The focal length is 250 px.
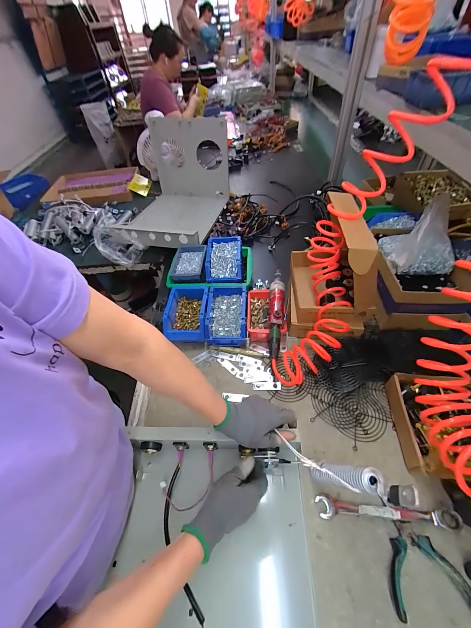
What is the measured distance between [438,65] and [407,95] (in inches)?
11.46

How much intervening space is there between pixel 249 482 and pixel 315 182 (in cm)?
135.6

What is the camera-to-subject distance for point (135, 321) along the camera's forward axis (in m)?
0.33

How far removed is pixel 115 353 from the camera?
313 millimetres

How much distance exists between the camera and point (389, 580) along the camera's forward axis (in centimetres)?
38.0

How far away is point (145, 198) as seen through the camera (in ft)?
3.99

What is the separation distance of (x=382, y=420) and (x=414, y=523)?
16.3 centimetres

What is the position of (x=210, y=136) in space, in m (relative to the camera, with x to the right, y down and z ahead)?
(-0.100, -0.710, 1.005)

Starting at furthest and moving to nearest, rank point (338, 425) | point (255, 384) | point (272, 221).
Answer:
point (272, 221), point (255, 384), point (338, 425)

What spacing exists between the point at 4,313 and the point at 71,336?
6.1cm

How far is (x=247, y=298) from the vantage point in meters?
0.68

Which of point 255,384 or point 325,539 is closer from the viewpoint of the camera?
point 325,539

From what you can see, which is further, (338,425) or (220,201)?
(220,201)

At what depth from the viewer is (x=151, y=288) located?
1316 mm

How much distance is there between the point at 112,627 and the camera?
10.03 inches

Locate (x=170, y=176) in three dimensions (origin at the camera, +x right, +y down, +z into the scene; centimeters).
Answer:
(-32.5, -68.5, 125.5)

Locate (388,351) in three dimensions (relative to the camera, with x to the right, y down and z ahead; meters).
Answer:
(0.348, 0.086, 0.573)

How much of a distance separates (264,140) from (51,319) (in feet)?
5.85

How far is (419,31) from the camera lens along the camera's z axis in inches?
17.75

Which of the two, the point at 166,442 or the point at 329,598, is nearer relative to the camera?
the point at 329,598

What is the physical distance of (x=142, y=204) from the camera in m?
1.18

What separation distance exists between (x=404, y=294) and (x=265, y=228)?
55.4cm

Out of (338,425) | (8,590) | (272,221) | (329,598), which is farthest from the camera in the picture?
(272,221)
